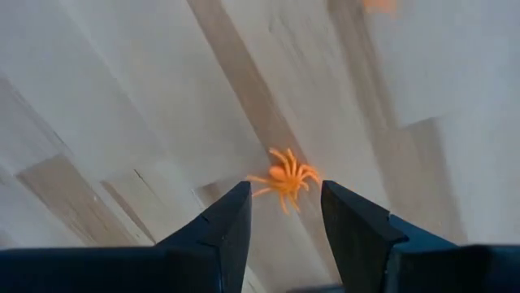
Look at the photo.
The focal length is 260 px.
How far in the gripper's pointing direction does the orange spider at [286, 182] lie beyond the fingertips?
17 millimeters.
